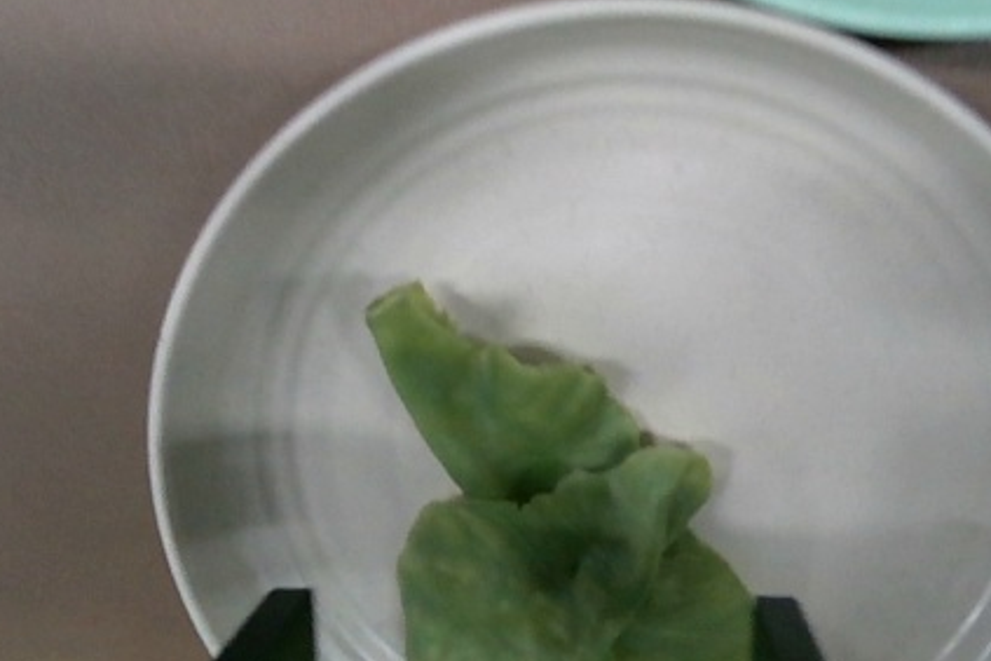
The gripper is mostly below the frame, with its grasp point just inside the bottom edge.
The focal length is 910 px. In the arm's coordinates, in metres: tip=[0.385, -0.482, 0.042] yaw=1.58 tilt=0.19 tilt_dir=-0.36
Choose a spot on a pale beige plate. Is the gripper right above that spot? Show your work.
Pale beige plate: at (842, 277)
Spot straight below the gripper: (548, 584)
Offset right in the picture ≈ 0.060 m
Offset up in the picture ≈ 0.060 m
Picture right, in the arm's axes = (cos(yaw), sin(yaw)) = (cos(1.58), sin(1.58)) = (-0.009, 1.000)
Picture up, in the arm's axes = (-sin(yaw), cos(yaw)) = (-1.000, -0.009)
Move = offset right × picture right + offset up × picture up = 0.060 × (-0.009, 1.000) + 0.060 × (-1.000, -0.009) = (-0.061, 0.059) m
Target = tip + move = (0.385, -0.482) + (-0.061, 0.059) = (0.324, -0.423) m
Distance to move = √((-0.061)² + 0.059²) = 0.085 m
Lined up (within 0.02 m)? 0.085 ≥ 0.02, so no
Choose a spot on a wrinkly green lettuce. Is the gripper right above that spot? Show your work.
Wrinkly green lettuce: at (563, 629)
Spot straight below the gripper: (548, 584)
Offset right in the picture ≈ 0.004 m
Offset up in the picture ≈ -0.009 m
Picture right, in the arm's axes = (cos(yaw), sin(yaw)) = (cos(1.58), sin(1.58)) = (-0.009, 1.000)
Picture up, in the arm's axes = (-sin(yaw), cos(yaw)) = (-1.000, -0.009)
Move = offset right × picture right + offset up × picture up = 0.004 × (-0.009, 1.000) + (-0.009) × (-1.000, -0.009) = (0.009, 0.004) m
Target = tip + move = (0.385, -0.482) + (0.009, 0.004) = (0.394, -0.478) m
Distance to move = √(0.009² + 0.004²) = 0.010 m
Lined up (within 0.02 m)? 0.010 < 0.02, so yes
